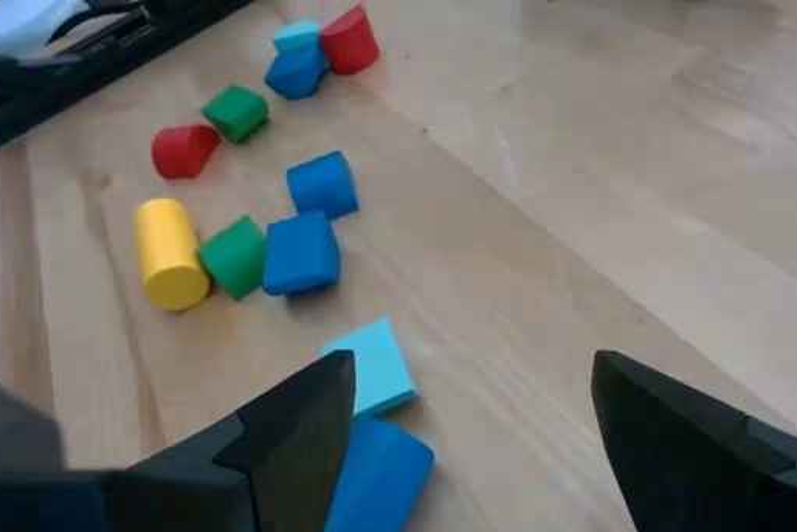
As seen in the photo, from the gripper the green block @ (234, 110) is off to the left.
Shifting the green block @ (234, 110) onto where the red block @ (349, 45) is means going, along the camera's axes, 7.1 centimeters right, 4.8 centimeters up and 1.3 centimeters forward.
